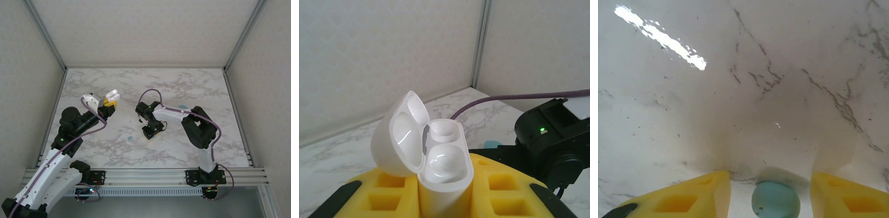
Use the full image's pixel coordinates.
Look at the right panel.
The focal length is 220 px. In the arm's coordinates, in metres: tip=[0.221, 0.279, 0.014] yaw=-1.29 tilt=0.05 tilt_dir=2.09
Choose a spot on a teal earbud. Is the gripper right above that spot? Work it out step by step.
Teal earbud: pixel (775, 203)
Going straight down, the gripper lands at: (772, 178)
Offset right in the picture ≈ 0.001 m
Offset up in the picture ≈ -0.006 m
Picture right, in the arm's axes = (cos(yaw), sin(yaw)) = (cos(-1.29), sin(-1.29)) = (0.277, -0.961)
Picture up, in the arm's axes = (-sin(yaw), cos(yaw)) = (0.961, 0.277)
Move = offset right × picture right + offset up × picture up = 0.001 × (0.277, -0.961) + (-0.006) × (0.961, 0.277) = (-0.005, -0.003) m
Target = tip + move = (0.221, 0.279) + (-0.005, -0.003) = (0.216, 0.276) m
Length of the move = √((-0.005)² + (-0.003)²) = 0.006 m
Lined up (within 0.02 m)? 0.006 < 0.02, so yes
